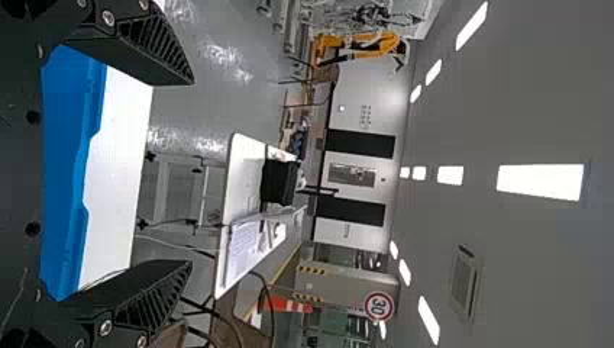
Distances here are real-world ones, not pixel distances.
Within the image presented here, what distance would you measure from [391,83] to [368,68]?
0.76 meters

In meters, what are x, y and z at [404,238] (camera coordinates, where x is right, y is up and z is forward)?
(2.306, -1.574, 7.449)

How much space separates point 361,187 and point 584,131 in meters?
6.45

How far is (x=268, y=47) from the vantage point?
3.66m

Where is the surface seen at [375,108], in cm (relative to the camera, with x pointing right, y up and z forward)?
(187.6, 177.7, 865.1)

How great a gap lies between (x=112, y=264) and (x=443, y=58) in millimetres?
6895

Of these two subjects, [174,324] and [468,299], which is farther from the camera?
[468,299]

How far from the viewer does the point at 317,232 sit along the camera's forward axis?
859.4 cm

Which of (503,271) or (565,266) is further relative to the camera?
(503,271)

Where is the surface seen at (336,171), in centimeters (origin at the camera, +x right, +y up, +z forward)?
(79.5, 1.6, 864.6)

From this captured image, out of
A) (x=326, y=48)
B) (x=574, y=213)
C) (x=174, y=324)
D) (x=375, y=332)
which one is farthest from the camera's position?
(x=375, y=332)

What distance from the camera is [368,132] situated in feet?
28.39

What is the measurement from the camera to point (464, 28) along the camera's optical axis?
5191 mm

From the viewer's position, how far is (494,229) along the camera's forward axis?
10.754 feet

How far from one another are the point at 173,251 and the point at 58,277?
6.570ft

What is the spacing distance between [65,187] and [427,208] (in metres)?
6.14

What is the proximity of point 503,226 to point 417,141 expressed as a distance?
4.61 metres

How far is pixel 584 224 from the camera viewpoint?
209.9 cm

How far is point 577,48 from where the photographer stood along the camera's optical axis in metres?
2.43

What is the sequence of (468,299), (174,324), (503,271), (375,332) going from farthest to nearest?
(375,332) → (468,299) → (503,271) → (174,324)

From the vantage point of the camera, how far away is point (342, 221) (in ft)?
28.17

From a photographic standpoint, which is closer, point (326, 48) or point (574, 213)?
point (574, 213)

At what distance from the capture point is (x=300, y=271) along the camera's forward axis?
22.573ft
